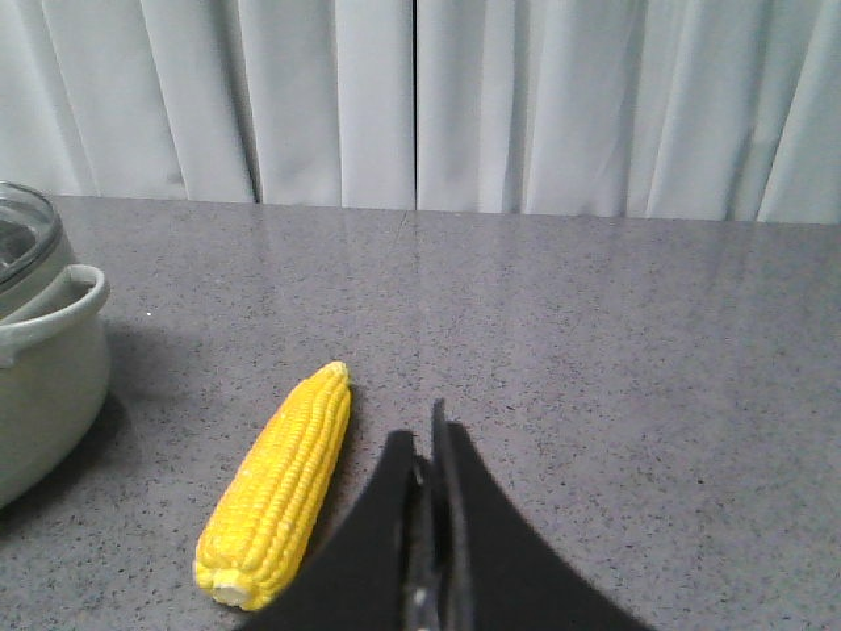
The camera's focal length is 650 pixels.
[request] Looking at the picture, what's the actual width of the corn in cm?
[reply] about 4.9cm
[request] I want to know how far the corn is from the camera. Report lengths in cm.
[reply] about 33.6cm
